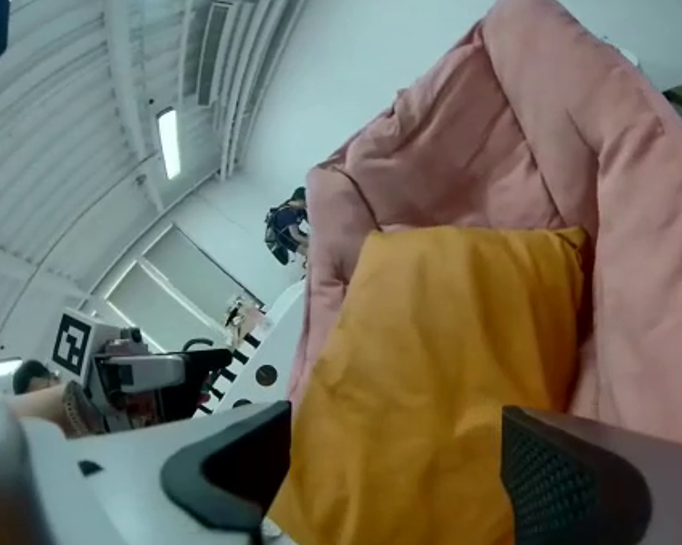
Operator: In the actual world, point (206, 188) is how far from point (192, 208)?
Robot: approximately 43.1cm
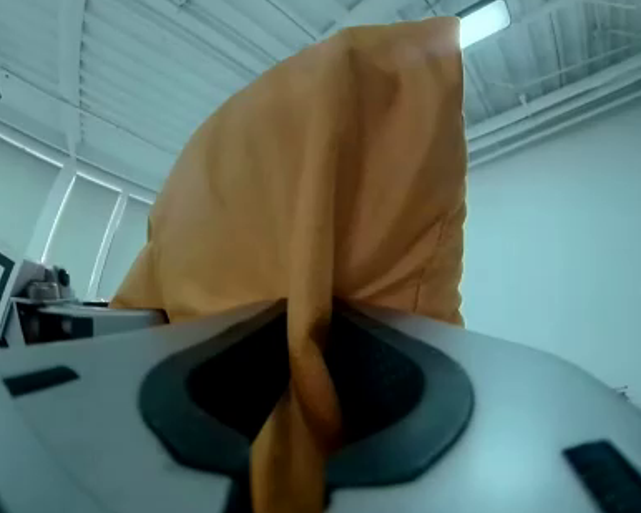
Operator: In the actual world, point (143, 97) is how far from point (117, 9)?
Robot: approximately 94.7cm
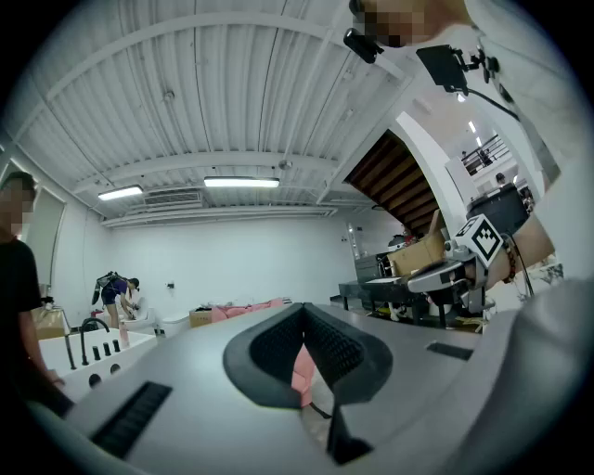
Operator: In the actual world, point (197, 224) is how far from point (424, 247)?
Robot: approximately 400.6cm
